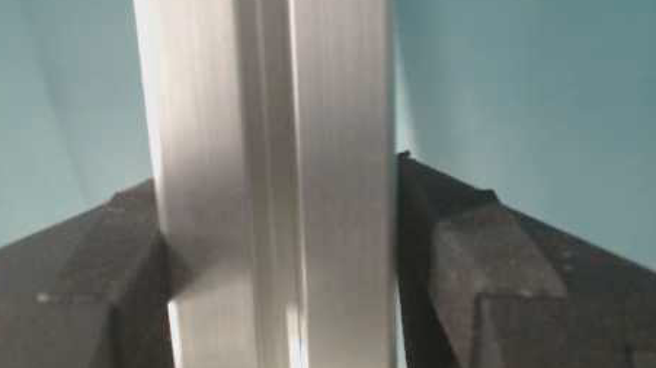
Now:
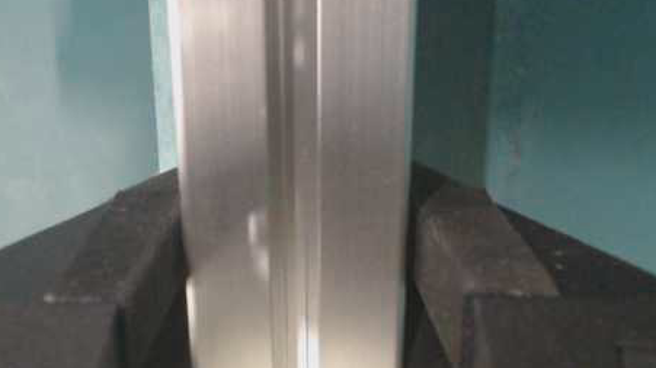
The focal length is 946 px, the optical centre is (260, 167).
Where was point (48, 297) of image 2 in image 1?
on the gripper
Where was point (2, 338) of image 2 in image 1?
on the gripper
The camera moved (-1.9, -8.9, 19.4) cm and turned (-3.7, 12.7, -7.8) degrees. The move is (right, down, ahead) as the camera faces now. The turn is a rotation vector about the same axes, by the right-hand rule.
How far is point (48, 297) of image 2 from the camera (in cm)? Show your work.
Same point in image 1: it moves with the camera, so can't triangulate
Depth ≈ 9.0 cm
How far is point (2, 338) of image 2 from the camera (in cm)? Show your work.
Same point in image 1: it moves with the camera, so can't triangulate
Depth ≈ 8.3 cm
